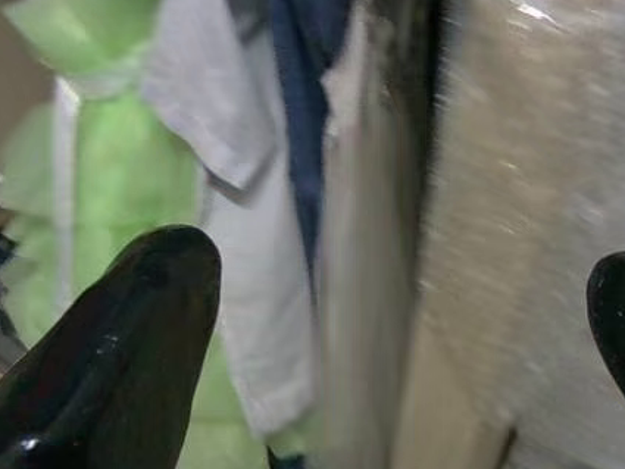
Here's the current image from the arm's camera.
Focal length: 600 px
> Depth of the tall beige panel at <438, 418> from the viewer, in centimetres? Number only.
34.3
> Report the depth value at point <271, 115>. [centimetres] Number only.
44.1
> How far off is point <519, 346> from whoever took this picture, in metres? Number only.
0.272
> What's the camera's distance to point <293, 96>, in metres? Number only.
0.399
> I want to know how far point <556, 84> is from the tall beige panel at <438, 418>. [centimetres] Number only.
22.6
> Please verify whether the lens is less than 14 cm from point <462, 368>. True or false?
false
